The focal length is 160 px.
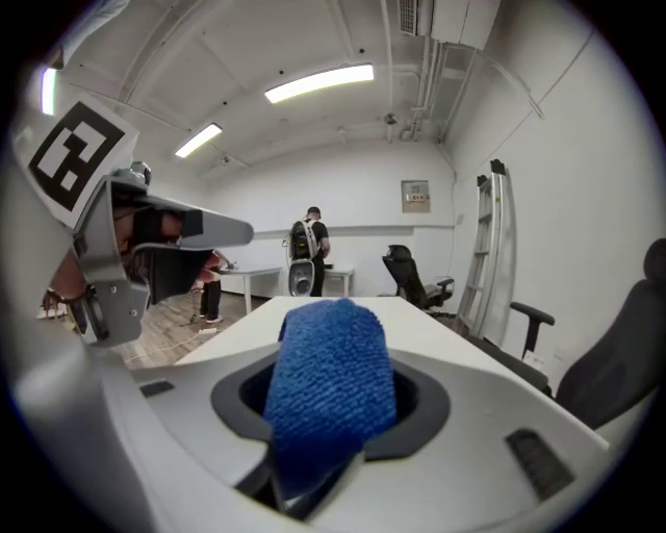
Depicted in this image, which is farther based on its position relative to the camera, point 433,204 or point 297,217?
point 297,217

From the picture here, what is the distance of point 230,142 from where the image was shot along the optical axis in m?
2.408

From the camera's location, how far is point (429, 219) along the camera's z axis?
7.664 ft

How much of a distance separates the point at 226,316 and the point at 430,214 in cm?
379.0

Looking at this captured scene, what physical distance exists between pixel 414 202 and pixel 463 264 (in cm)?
128.2

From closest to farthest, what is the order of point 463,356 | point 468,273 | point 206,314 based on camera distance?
point 463,356
point 468,273
point 206,314

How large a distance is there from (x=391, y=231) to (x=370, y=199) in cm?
67.1

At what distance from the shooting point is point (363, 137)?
2.439 meters

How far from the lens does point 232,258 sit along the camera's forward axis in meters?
3.532

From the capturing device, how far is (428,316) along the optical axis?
1.676 feet

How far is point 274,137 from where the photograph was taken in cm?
248.9

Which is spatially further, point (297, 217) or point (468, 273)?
point (297, 217)

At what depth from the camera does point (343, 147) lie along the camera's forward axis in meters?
2.610

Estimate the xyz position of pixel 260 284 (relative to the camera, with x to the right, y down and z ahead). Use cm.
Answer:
(-163.3, 48.3, 332.7)

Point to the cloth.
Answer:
(331, 374)

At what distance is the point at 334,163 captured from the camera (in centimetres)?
268.5

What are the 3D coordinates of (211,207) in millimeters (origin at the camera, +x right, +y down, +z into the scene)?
(-3416, -1573, 3618)

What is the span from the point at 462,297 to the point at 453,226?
1.337 metres
